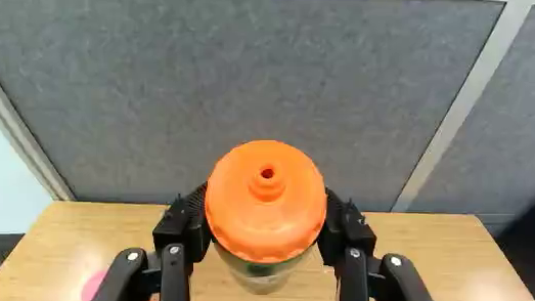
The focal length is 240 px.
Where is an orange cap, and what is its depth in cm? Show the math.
Location: (265, 197)
Edge pixels: (265, 140), (265, 262)
Size in pixels = 262 - 140 = 122 px
Physical size ~ 6.6 cm
Depth = focal length * physical size / size in pixels = 240 * 6.6 / 122 = 13.0 cm
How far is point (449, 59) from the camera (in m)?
0.390
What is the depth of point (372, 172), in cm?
55.2
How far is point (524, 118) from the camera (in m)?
0.455
